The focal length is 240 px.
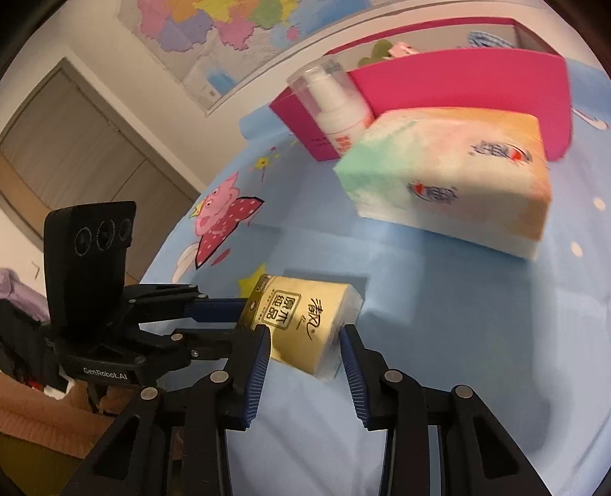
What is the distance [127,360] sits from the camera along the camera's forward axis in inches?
3.38

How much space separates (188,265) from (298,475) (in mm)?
300

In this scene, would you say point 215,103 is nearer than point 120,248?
No

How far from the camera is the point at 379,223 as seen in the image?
17.0 cm

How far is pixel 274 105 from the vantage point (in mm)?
229

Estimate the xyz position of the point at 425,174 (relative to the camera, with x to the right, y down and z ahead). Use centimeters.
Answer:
(5.9, -3.7, 10.4)

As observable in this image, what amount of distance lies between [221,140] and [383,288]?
2.938 ft

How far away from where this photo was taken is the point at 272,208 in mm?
272

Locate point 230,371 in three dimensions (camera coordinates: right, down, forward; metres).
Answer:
(-0.028, 0.045, 0.078)

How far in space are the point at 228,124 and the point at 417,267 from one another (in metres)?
0.786

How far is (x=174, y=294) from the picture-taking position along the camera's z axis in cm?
18.1

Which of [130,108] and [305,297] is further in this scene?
[130,108]

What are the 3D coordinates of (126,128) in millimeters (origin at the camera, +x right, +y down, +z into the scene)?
(-1053, -744, 1003)

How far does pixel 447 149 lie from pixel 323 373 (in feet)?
0.434

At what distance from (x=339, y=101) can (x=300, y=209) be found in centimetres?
11.3

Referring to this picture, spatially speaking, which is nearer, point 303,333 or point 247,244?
point 303,333

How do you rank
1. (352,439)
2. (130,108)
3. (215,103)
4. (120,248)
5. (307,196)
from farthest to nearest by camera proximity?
(130,108) > (215,103) > (307,196) > (120,248) > (352,439)

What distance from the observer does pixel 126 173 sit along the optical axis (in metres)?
1.064

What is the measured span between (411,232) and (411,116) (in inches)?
3.15

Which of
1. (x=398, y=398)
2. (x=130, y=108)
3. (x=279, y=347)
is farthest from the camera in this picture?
(x=130, y=108)

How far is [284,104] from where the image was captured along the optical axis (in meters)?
0.221

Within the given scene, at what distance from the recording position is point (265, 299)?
0.148 meters

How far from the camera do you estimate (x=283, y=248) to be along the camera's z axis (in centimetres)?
21.5
